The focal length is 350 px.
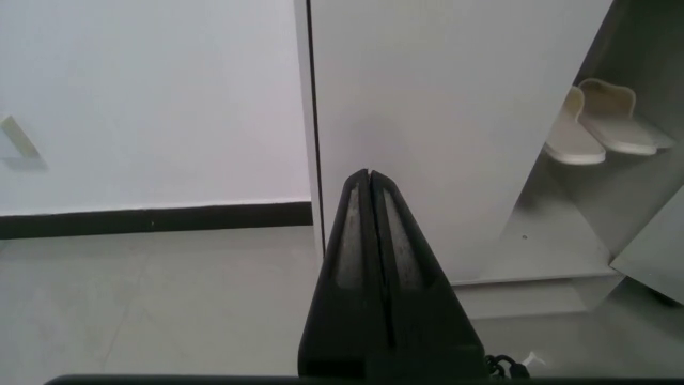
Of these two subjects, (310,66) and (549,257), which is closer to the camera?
(310,66)

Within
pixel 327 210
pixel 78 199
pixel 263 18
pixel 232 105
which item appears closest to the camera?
pixel 327 210

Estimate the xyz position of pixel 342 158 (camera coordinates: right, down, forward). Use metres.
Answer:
(0.002, -0.045, 0.411)

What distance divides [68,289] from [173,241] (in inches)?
9.52

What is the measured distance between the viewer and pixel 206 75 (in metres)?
0.656

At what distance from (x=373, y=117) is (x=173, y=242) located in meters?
0.716

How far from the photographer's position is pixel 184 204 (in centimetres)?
86.5

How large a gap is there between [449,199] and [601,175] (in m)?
0.428

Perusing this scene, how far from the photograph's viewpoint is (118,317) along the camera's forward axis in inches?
29.66

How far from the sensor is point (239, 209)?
2.871 feet

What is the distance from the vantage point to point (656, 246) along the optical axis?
1.866 ft

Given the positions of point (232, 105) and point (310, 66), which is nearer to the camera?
point (310, 66)

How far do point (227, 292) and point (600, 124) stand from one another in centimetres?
77.9

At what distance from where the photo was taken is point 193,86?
2.190 feet

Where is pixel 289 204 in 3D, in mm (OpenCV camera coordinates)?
(-128, 18, 876)

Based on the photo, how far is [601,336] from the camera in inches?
28.40

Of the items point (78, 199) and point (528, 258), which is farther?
point (78, 199)

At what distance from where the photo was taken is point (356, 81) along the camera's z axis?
0.348 m

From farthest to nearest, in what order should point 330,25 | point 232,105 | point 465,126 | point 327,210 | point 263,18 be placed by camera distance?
point 232,105
point 263,18
point 327,210
point 465,126
point 330,25

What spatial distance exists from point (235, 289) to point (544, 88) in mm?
705

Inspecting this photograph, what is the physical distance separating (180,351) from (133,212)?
370 mm

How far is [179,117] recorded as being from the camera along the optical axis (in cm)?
71.1

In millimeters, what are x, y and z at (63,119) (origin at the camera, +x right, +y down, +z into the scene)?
(-557, -157, 699)
